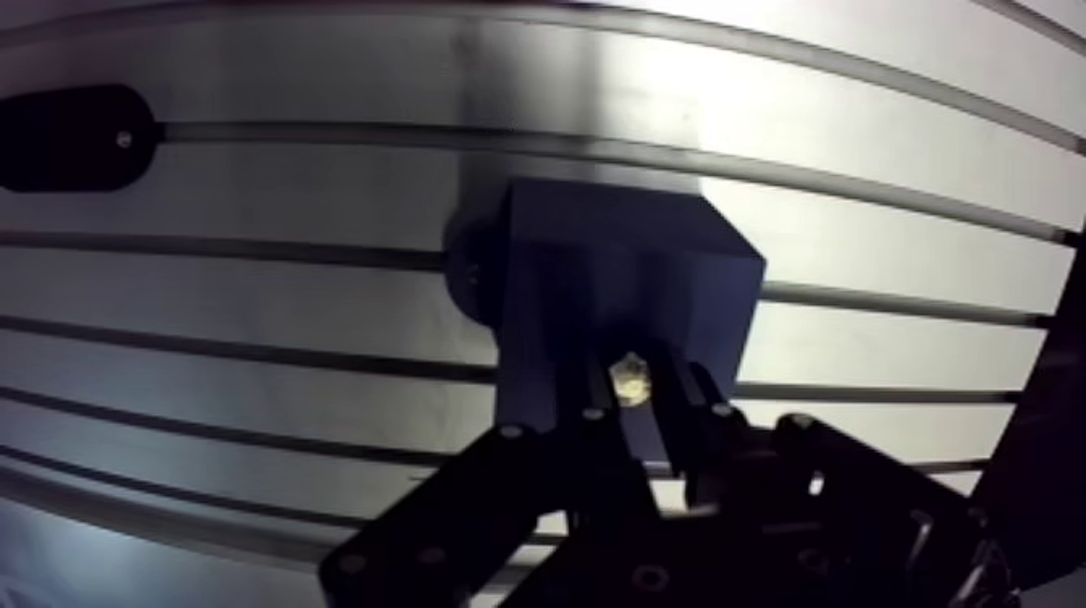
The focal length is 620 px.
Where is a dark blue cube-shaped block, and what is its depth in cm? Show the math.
Location: (635, 269)
Edge pixels: (503, 302), (750, 319)
Apparent size = sqrt((750 - 503)**2 + (319 - 302)**2) = 248 px
Real size ~ 7.3 cm
Depth = focal length * real size / apparent size = 620 * 7.3 / 248 = 18.2 cm
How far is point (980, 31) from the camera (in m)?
0.194
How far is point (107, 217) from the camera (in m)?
0.232
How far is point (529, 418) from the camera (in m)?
0.189
